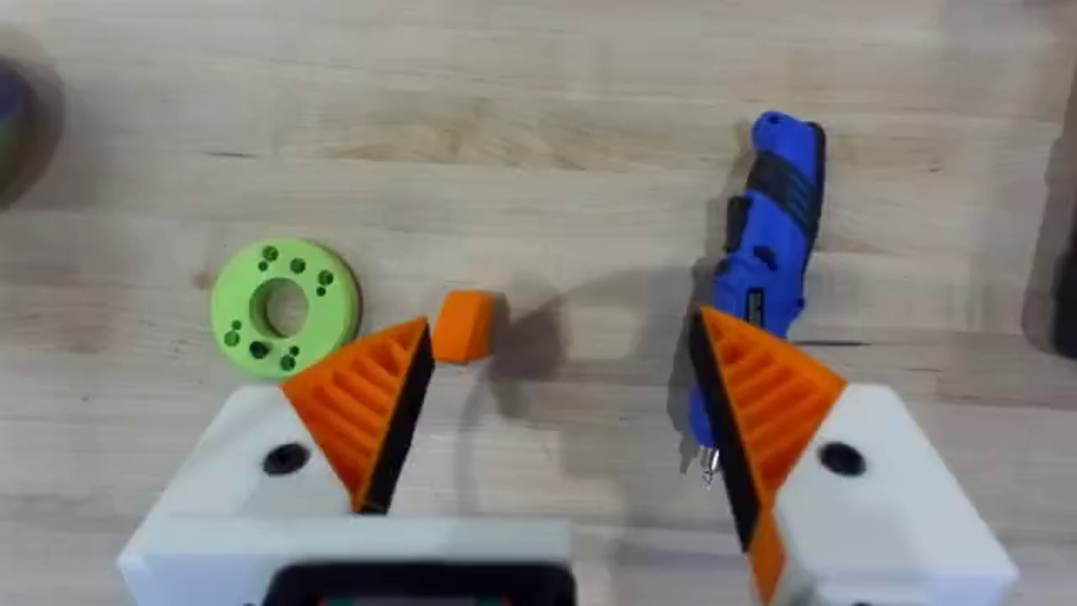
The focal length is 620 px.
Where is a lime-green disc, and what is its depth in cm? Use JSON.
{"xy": [275, 261], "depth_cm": 38.3}
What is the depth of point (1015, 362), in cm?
38.7
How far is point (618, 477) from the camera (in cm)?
39.0
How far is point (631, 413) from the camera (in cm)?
39.2
